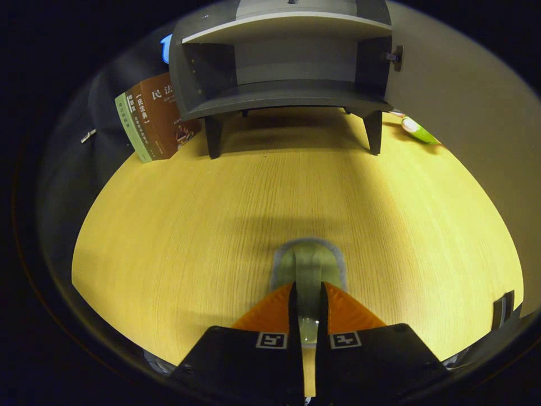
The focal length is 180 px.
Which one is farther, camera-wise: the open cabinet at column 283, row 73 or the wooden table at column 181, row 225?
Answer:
the open cabinet
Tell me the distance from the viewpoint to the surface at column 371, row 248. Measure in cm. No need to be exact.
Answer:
19 cm
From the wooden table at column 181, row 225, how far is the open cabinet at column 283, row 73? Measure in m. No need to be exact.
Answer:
0.54 m
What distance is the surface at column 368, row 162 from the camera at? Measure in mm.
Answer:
285 mm
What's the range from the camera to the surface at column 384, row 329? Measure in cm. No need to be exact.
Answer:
6 cm
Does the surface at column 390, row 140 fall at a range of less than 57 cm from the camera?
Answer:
yes
